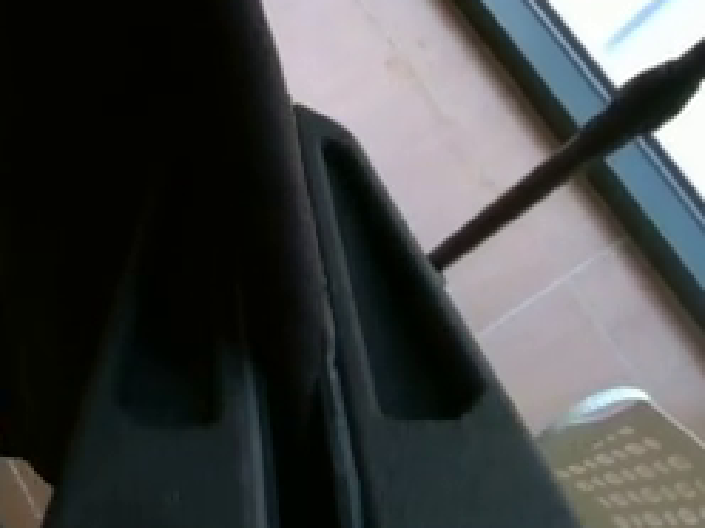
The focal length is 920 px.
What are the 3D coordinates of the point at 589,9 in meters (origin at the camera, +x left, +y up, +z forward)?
(-0.402, 0.440, 1.636)

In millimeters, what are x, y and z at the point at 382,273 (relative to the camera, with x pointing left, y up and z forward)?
(-3, -1, 118)

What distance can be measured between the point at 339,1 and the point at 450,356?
1502 mm

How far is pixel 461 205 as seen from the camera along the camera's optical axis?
148.7cm

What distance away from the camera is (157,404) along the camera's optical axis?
10.0 cm

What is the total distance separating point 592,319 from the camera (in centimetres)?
149.5

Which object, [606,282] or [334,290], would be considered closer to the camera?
[334,290]

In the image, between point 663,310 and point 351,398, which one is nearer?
point 351,398

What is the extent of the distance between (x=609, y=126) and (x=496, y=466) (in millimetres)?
529

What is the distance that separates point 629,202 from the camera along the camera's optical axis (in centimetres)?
152.5

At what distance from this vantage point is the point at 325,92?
147.3 centimetres

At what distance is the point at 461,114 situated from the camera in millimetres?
1540

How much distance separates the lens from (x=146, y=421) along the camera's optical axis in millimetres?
96

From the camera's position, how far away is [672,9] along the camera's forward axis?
4.960ft

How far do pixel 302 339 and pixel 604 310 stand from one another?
1458 millimetres

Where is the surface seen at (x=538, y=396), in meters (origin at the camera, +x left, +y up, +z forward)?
(-0.263, -0.190, 1.430)

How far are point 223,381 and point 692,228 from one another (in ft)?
5.02

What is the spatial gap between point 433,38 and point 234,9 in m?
1.52

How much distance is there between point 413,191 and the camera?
1466 millimetres
